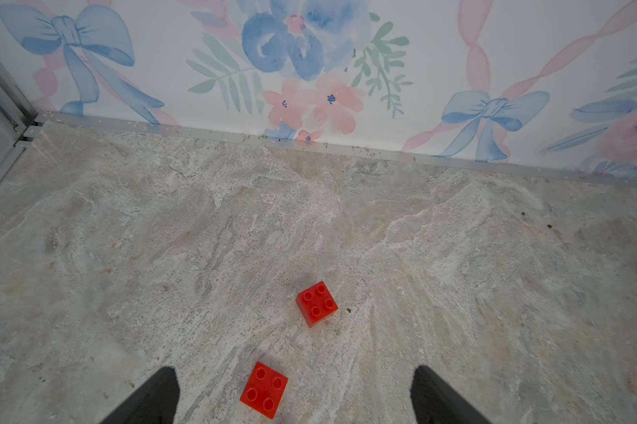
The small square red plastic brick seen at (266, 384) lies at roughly twenty-three centimetres from the camera.
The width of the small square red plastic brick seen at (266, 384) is three centimetres.
